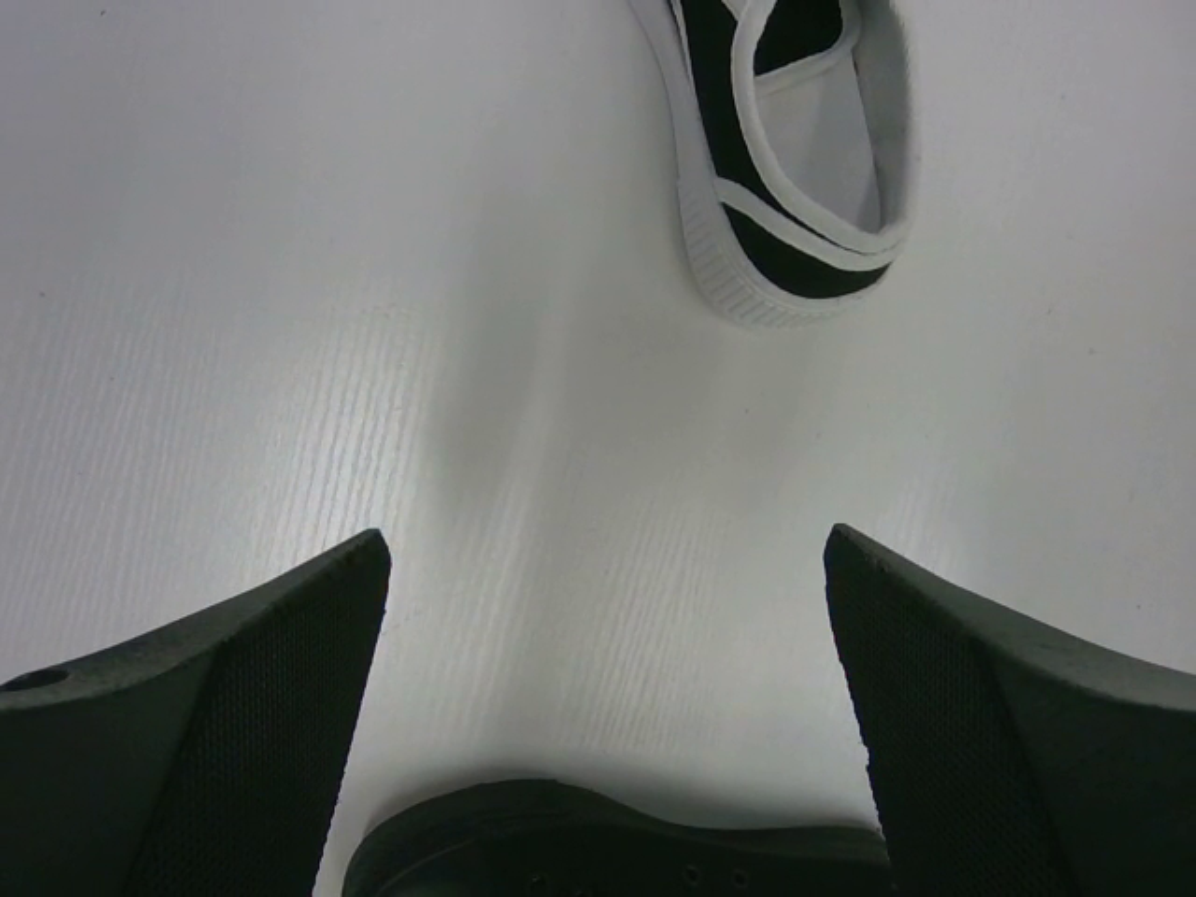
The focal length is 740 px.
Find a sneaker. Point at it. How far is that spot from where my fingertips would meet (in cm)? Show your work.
Where the fingertips would meet: at (600, 543), depth ≈ 14.9 cm
Sneaker: at (787, 88), depth ≈ 26.2 cm
Forward = object depth − fingertip depth = 26.2 − 14.9 = 11.3 cm
Right of the fingertips ≈ 6.6 cm
Down from the fingertips ≈ -14.9 cm
Total distance = √(forward² + right² + down²) = √(11.3² + 6.6² + (-14.9)²) = 19.8 cm
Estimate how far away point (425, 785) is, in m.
0.300
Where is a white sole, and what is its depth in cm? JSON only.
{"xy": [740, 294], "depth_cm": 27.0}
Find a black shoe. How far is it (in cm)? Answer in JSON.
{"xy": [516, 840], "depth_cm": 27.8}
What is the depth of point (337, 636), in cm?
12.0
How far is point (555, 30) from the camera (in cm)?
28.2
